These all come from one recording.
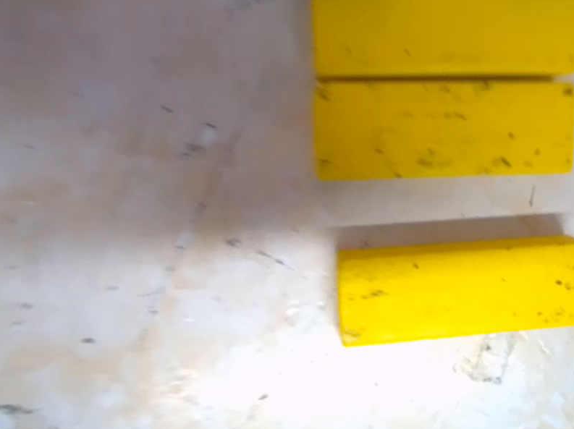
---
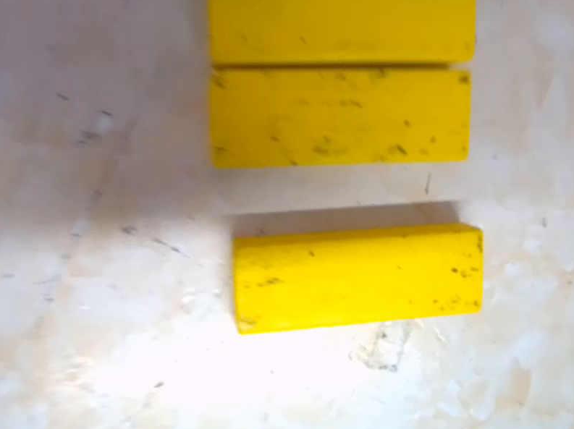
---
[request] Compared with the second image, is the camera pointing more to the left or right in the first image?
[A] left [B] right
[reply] [A] left
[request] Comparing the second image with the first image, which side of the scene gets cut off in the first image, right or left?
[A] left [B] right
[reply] [B] right
